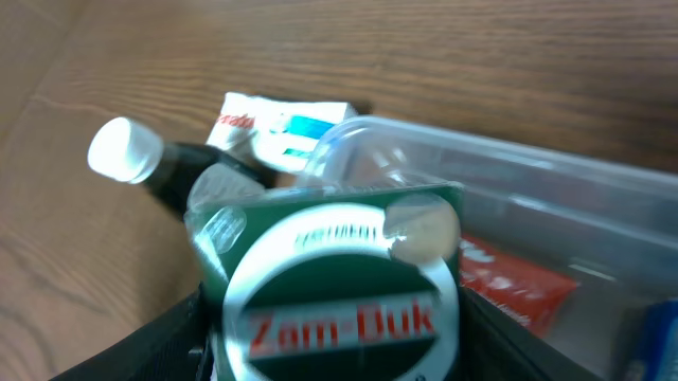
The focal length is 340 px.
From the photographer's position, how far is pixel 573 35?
0.200 metres

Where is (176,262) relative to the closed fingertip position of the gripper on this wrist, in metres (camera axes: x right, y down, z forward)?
(-0.128, 0.025, 0.181)

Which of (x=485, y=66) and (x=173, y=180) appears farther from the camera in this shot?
(x=485, y=66)

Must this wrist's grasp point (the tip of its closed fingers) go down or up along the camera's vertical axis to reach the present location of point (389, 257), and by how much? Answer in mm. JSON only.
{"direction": "up", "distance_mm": 18}

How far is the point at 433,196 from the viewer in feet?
0.275

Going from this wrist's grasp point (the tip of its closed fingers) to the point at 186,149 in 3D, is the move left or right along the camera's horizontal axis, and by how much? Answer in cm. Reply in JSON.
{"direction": "left", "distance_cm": 8.6}

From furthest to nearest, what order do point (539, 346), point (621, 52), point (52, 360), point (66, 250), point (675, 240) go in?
point (66, 250) → point (52, 360) → point (621, 52) → point (675, 240) → point (539, 346)

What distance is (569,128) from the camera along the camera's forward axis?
0.600 ft

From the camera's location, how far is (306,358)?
8.1 centimetres

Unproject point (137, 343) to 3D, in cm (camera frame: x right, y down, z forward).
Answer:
(-4.0, 3.1, 6.8)

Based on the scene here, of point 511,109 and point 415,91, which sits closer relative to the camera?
point 511,109

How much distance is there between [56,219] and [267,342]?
16.68 inches

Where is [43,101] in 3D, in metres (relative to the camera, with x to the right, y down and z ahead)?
(-0.449, -0.135, 0.523)

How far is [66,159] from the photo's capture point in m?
0.424

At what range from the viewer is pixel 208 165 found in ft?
0.669

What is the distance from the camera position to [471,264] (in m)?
0.144

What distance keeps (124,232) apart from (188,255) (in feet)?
0.309

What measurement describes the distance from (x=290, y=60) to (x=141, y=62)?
242 mm

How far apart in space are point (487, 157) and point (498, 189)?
0.024m

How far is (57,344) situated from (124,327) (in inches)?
3.47

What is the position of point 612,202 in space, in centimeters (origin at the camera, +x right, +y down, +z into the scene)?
(7.5, 0.4, 9.2)

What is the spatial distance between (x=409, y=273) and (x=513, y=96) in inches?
6.56

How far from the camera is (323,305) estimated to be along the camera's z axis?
8.2cm

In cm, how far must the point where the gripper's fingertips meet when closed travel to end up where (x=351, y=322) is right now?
1.4

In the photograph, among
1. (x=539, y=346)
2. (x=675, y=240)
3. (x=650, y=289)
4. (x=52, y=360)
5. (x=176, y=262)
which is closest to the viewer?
(x=539, y=346)

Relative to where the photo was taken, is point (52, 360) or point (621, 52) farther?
point (52, 360)

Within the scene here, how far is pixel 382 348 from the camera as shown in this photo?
0.270 ft
